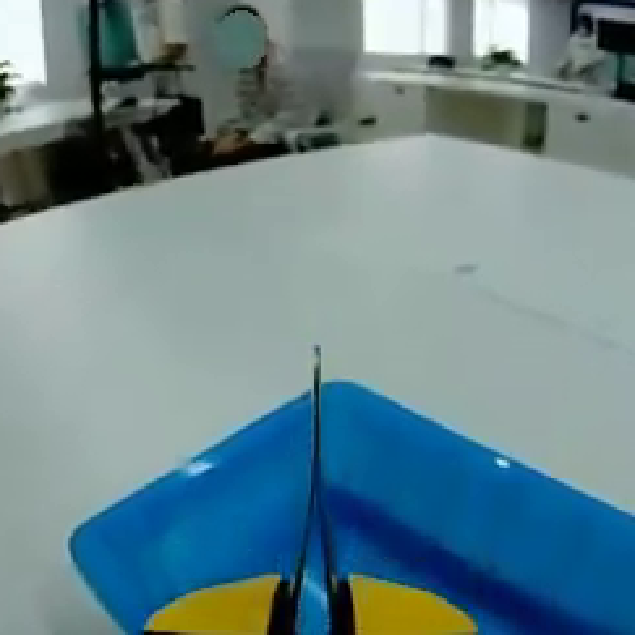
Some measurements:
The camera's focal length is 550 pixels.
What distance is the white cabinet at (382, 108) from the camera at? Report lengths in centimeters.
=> 317.9 centimeters
